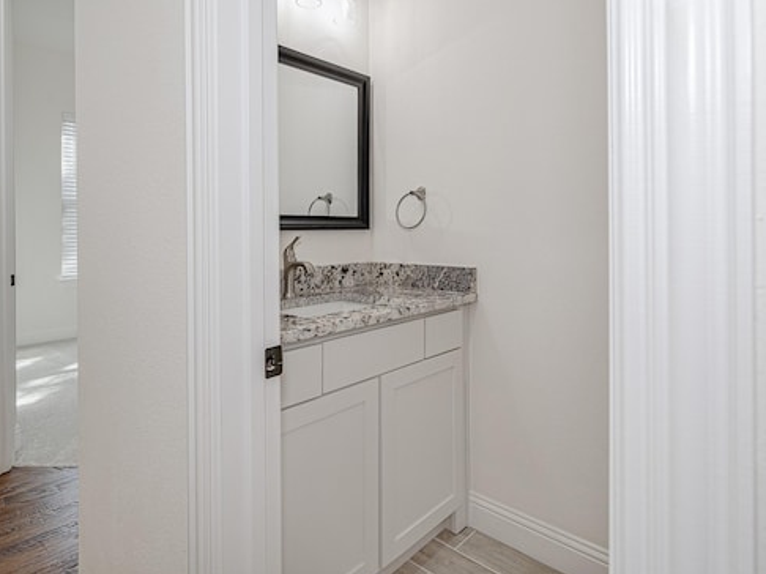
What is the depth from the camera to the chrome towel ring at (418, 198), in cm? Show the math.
Opposite edges: (412, 189), (412, 230)
Actual size across the view ≈ 18.1 cm
Apparent size = 230 - 189 = 41 px
Focal length ≈ 480 px
Depth = focal length * actual size / apparent size = 480 * 18.1 / 41 = 211.9 cm
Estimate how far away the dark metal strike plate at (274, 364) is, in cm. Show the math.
Opposite edges: (273, 345), (273, 377)
Actual size across the view ≈ 7.0 cm
Apparent size = 377 - 345 = 32 px
Depth = focal length * actual size / apparent size = 480 * 7.0 / 32 = 105.0 cm
